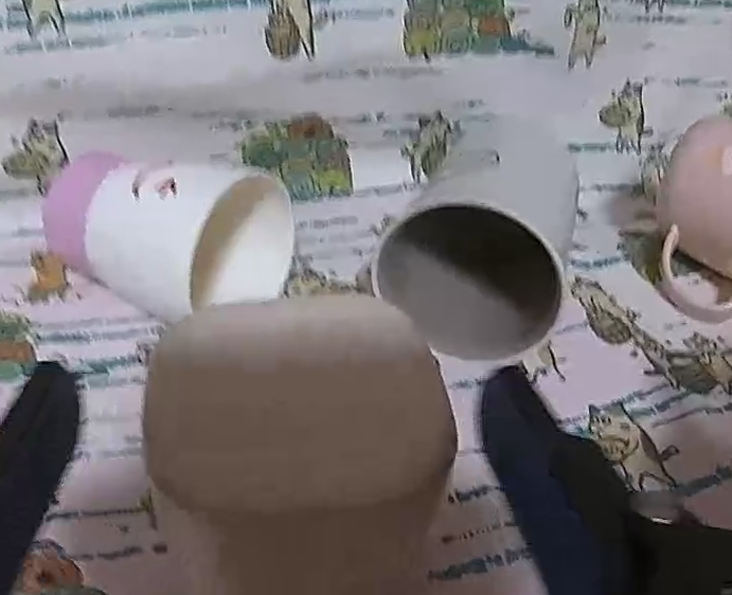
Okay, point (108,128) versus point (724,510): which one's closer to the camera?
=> Point (724,510) is nearer the lens.
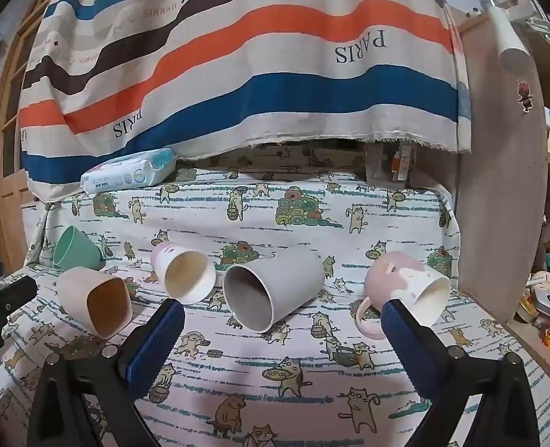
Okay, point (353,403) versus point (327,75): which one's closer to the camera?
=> Point (353,403) is nearer the lens.
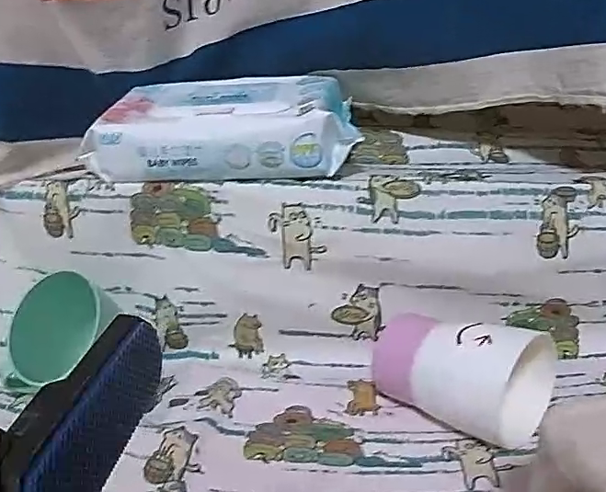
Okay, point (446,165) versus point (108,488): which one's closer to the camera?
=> Point (108,488) is nearer the lens.
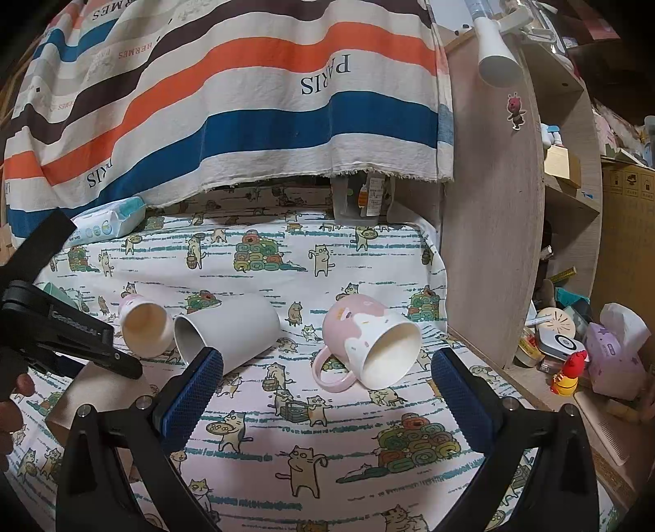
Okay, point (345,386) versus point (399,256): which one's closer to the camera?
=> Point (345,386) is nearer the lens.
